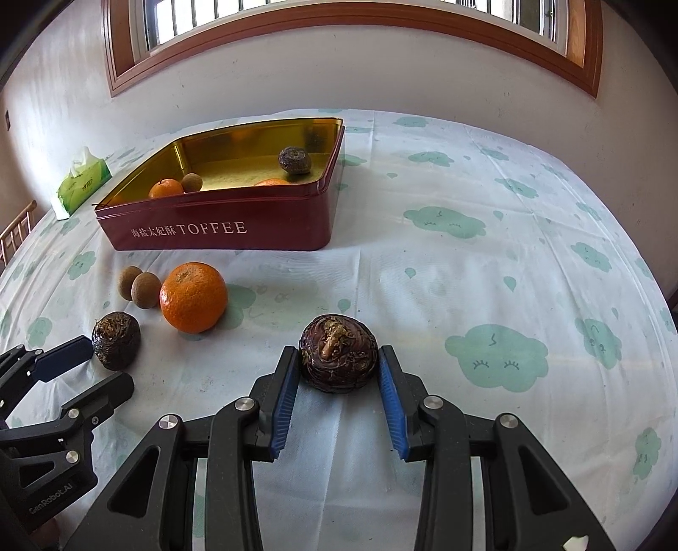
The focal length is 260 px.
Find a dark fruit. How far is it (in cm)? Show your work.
Position in the image: (337, 347)
Endpoints: (338, 314), (338, 393)
Size in pixels = 393 - 314 = 79 px
Actual size ≈ 3.6 cm
Distance = focal length * actual size / size in pixels = 260 * 3.6 / 79 = 11.8 cm
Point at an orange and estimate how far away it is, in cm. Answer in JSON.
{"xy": [194, 295], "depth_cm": 12.3}
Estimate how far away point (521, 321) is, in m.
0.139
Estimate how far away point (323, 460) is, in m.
0.097
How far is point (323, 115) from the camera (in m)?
0.422
